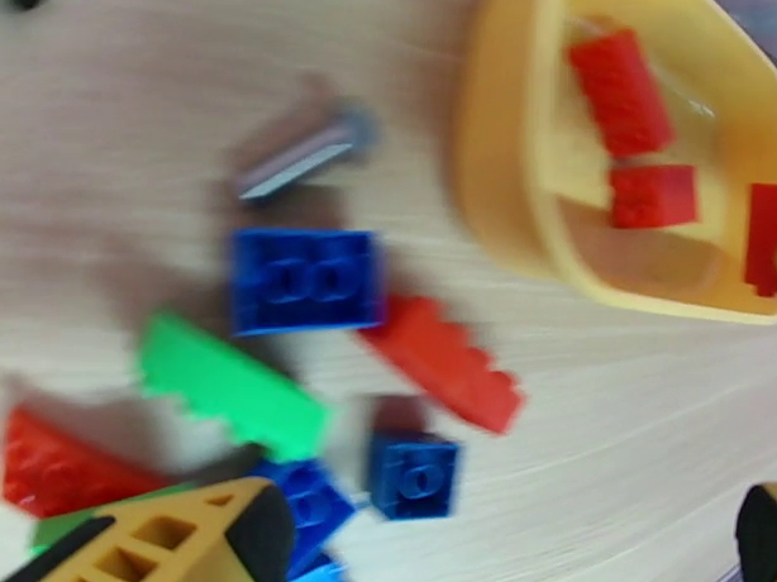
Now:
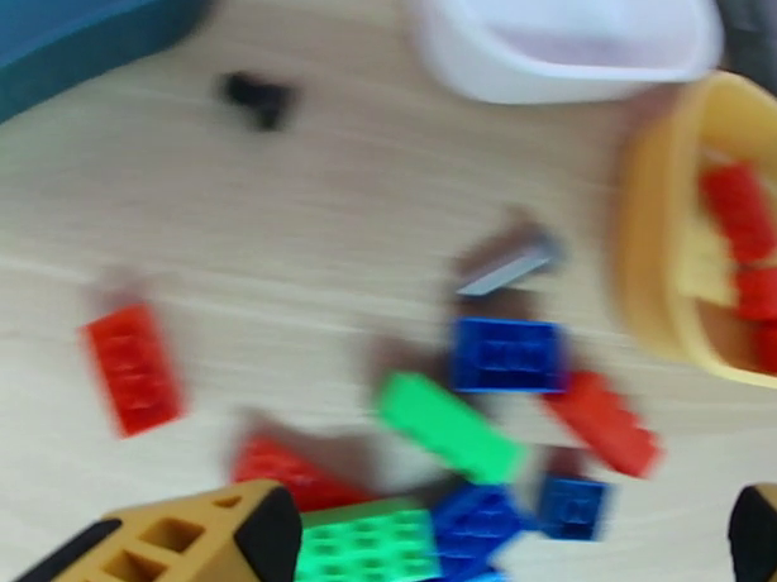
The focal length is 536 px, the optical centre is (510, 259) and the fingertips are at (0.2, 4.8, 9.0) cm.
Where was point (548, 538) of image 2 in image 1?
[387, 518]
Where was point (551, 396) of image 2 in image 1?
[368, 331]
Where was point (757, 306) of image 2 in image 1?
[637, 211]
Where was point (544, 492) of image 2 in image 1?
[376, 459]
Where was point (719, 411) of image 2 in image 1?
[592, 340]
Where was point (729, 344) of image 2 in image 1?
[603, 257]
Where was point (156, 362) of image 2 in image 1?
out of view
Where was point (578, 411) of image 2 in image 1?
[407, 350]
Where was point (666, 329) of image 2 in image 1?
[525, 237]
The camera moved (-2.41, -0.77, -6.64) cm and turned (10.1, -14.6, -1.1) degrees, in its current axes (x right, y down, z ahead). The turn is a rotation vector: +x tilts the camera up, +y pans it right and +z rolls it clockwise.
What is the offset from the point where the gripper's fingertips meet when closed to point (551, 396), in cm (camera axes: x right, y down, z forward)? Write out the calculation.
Same point in image 1: (368, 331)
Lens distortion: too large to triangulate
Depth by eye ≈ 24.7 cm
Right of the camera ≈ 1.9 cm
Down from the camera ≈ 6.5 cm
Offset = (right, down, depth) − fingertips = (1.9, 6.5, 24.7) − (0.2, 4.8, 9.0) = (1.7, 1.7, 15.7) cm
Is that point where the fingertips would close? no
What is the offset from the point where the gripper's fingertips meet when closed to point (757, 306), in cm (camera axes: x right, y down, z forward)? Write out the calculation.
Same point in image 1: (637, 211)
Lens distortion: too large to triangulate
Depth by eye ≈ 30.8 cm
Right of the camera ≈ 15.5 cm
Down from the camera ≈ 3.0 cm
Offset = (right, down, depth) − fingertips = (15.5, 3.0, 30.8) − (0.2, 4.8, 9.0) = (15.3, -1.8, 21.8) cm
Is that point where the fingertips would close? no
